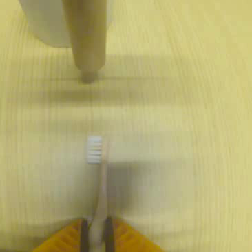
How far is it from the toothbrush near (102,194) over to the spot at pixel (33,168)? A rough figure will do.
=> 5 centimeters
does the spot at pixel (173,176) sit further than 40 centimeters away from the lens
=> nope
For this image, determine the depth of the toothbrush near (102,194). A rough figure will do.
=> 15 centimeters
